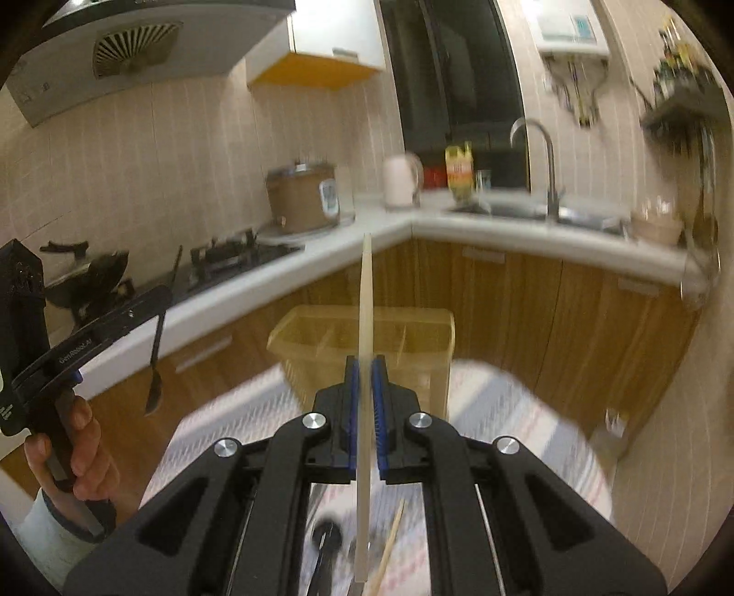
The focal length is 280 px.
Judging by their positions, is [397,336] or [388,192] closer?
[397,336]

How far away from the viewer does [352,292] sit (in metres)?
0.818

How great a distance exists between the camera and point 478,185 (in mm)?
1282

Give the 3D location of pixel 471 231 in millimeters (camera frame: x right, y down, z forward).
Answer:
(320, -202, 801)

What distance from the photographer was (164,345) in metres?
0.434

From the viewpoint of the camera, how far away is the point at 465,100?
1.128 metres

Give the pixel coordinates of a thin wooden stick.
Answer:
(390, 546)

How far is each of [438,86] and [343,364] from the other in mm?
1571

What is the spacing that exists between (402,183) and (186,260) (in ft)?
3.056

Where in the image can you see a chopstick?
[366, 367]

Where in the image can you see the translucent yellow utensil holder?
(427, 353)

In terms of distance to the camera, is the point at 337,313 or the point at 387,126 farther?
the point at 387,126

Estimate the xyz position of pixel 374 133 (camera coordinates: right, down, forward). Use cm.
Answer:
(4.0, -84.0, 126.4)

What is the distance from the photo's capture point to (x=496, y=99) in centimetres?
101.6

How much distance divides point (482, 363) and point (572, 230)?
0.578 metres

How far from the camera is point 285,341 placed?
307mm

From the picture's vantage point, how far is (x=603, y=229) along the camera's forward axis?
27.47 inches

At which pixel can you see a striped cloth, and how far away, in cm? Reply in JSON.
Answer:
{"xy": [528, 427], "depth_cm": 28.6}

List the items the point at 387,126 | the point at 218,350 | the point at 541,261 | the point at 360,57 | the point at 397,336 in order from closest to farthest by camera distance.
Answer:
1. the point at 397,336
2. the point at 218,350
3. the point at 541,261
4. the point at 360,57
5. the point at 387,126

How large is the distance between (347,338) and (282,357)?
0.270 ft

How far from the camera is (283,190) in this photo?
89.0 cm
